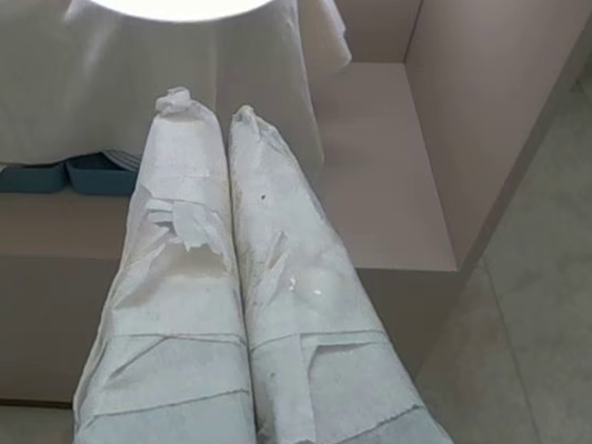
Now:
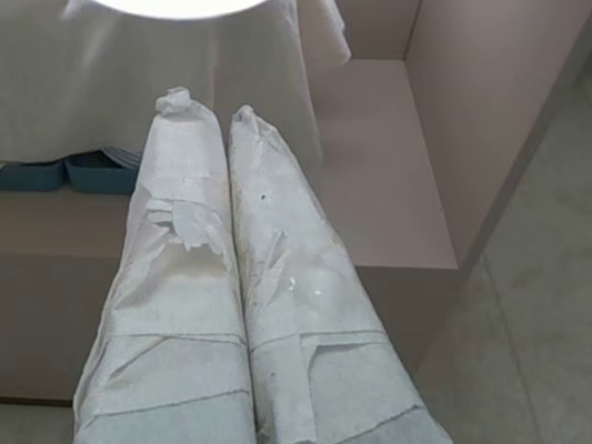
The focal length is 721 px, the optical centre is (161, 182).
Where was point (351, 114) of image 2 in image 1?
[352, 117]
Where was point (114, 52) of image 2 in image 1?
[116, 55]
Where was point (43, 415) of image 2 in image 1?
[43, 417]
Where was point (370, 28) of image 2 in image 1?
[370, 31]
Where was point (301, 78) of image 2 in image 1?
[302, 80]
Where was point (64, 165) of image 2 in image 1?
[66, 167]
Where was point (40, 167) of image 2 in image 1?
[41, 168]
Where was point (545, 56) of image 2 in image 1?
[545, 59]
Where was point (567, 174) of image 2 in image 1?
[567, 178]
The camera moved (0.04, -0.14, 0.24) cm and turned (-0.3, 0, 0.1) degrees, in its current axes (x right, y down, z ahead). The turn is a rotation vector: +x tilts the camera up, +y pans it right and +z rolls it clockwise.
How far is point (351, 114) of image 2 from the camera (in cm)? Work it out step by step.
Match in image 1: (352, 117)
Lens distortion: small
Corrected for the turn = (352, 117) rotated by (0.3, 0, -0.1) degrees = (352, 113)
Parallax in x = 352 − 351 = 1 px, too small to triangulate
Depth ≈ 91.7 cm
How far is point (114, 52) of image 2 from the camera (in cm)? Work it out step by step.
Match in image 1: (116, 55)
Lens distortion: small
Corrected for the turn = (116, 55) rotated by (0.3, 0, -0.1) degrees = (116, 51)
Parallax in x = 116 − 114 = 2 px, too small to triangulate
Depth ≈ 67.3 cm
